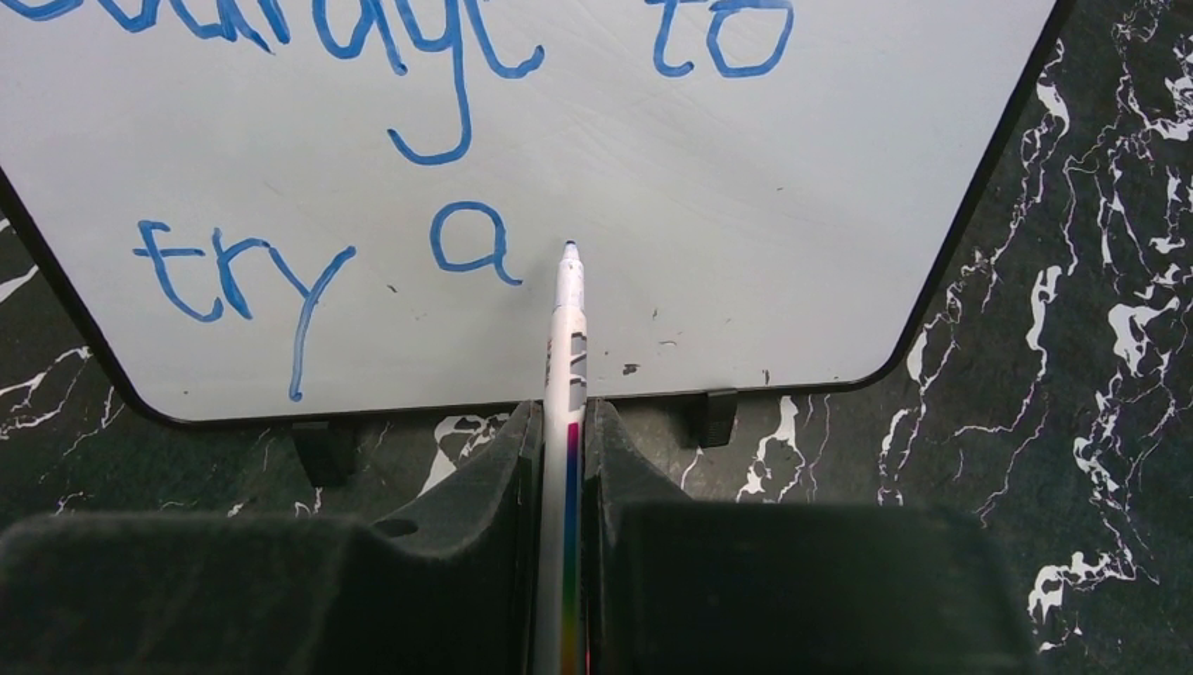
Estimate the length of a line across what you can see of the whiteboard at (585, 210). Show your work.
Real span ≈ 28.9 cm
Opposite edges: (16, 210), (957, 210)
Span in the image = 957 − 16 = 941 px
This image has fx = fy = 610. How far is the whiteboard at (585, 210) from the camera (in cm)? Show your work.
Depth = focal length × real span / span in the image = 610 × 28.9 / 941 = 18.7 cm
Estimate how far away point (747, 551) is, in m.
0.033
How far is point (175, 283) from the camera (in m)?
0.190
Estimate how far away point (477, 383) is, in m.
0.234
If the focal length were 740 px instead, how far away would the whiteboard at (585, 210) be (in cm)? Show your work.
Depth = focal length × real span / span in the image = 740 × 28.9 / 941 = 22.7 cm
